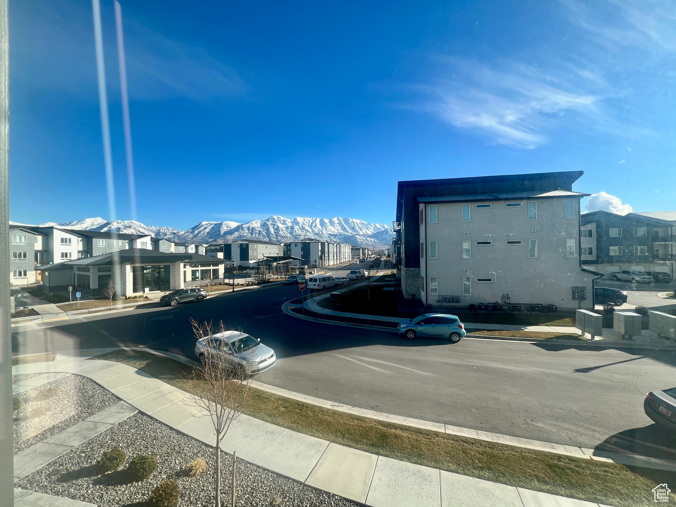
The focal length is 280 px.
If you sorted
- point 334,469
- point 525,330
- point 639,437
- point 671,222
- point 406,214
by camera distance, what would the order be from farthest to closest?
point 671,222 → point 406,214 → point 525,330 → point 639,437 → point 334,469

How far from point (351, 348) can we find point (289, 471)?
8962mm

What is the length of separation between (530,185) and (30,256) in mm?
67203

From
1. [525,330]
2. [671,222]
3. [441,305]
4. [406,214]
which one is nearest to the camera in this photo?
[525,330]

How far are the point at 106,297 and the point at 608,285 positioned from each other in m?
64.7

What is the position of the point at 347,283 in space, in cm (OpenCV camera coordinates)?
(165, 502, 4741)

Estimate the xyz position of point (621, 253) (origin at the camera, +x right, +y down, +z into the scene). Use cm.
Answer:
(4653, 8, 4581)

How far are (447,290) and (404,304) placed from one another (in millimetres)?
4104

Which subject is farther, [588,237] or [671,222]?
[588,237]

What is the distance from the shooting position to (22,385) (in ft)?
32.7

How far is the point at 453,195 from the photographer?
2647 centimetres

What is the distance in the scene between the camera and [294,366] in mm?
11992

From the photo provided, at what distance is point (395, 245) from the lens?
5472cm

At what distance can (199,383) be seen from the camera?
9969mm

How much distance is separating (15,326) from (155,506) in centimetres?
2460

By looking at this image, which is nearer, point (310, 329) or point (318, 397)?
point (318, 397)

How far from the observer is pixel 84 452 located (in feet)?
21.1

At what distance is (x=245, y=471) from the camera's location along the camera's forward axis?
579 centimetres

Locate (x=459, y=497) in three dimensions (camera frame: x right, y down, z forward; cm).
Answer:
(223, 447, 511)

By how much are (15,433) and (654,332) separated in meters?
29.2

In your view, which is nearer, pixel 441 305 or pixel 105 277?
pixel 441 305

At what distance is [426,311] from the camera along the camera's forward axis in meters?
22.9

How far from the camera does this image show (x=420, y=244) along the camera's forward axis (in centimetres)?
2805
